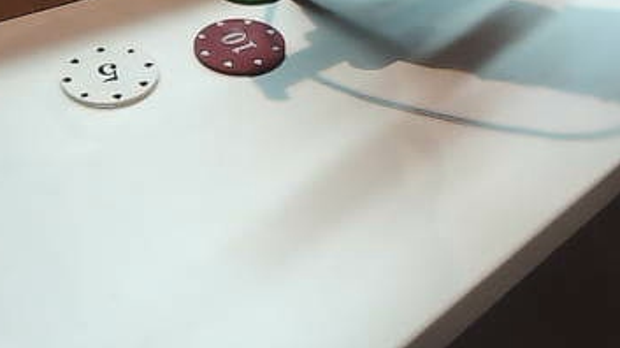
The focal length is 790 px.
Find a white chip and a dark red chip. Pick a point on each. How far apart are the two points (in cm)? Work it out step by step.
White chip: at (106, 76), depth: about 31.2 cm
Dark red chip: at (232, 46), depth: about 33.1 cm
Difference across the image: about 5.0 cm
Depth difference = 33.1 - 31.2 = 1.9 cm
Straight-line distance = sqrt(difference across the image^2 + depth difference^2) = sqrt(5.0^2 + 1.9^2) = 5.3 cm
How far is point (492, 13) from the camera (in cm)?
36.4
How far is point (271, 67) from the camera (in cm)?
32.4
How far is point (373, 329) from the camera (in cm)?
23.1
